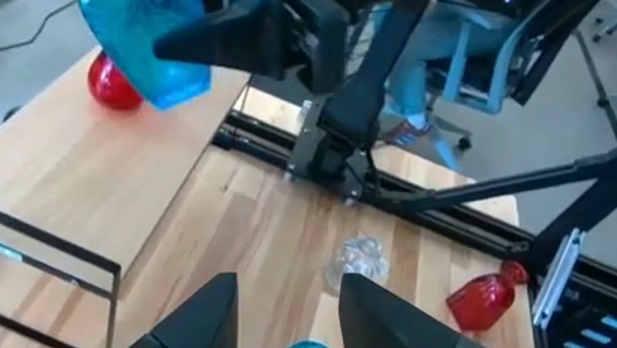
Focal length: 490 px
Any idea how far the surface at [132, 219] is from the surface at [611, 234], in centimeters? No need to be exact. approx 285 centimeters
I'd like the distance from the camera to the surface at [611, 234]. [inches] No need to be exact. Depth: 106 inches.
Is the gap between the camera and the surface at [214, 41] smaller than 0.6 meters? yes
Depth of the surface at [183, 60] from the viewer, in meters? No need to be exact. 0.30 meters, roughly.
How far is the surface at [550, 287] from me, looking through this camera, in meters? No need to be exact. I'd say 0.76 meters.
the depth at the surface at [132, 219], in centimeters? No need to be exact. 45 centimeters from the camera.
